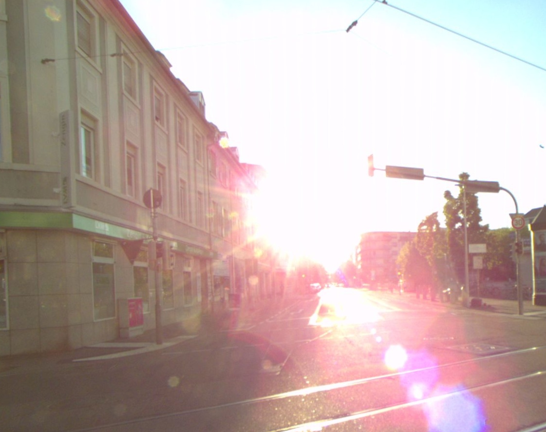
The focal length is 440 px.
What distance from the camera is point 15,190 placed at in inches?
512

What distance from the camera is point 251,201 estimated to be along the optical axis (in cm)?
4327

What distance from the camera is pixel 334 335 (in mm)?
14090

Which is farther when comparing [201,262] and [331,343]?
[201,262]

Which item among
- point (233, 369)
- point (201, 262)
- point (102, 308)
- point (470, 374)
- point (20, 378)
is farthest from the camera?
point (201, 262)

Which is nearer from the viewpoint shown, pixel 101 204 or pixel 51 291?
pixel 51 291

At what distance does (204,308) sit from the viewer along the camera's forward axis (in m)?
26.5

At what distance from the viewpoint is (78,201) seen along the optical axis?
14173mm

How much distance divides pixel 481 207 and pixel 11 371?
2410 cm

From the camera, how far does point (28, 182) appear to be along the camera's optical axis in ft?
43.0

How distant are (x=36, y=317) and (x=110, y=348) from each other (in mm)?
2491

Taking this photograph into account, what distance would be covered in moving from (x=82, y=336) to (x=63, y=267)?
2052mm

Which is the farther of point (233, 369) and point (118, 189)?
point (118, 189)

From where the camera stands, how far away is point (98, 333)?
14.3 metres

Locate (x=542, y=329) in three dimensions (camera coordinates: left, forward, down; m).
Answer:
(-9.01, 13.08, 3.67)

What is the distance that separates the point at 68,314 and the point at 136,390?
19.6 ft

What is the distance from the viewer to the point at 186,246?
859 inches

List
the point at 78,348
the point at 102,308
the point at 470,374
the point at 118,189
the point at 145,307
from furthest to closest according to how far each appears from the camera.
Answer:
1. the point at 145,307
2. the point at 118,189
3. the point at 102,308
4. the point at 78,348
5. the point at 470,374

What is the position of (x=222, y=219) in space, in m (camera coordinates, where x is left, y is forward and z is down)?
(2.99, 30.83, 0.37)

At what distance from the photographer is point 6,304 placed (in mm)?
12414

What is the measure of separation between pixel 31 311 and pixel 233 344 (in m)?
5.29

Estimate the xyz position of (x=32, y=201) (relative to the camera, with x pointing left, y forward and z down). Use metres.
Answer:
(6.04, 13.05, -0.23)

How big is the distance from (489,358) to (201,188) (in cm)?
2076
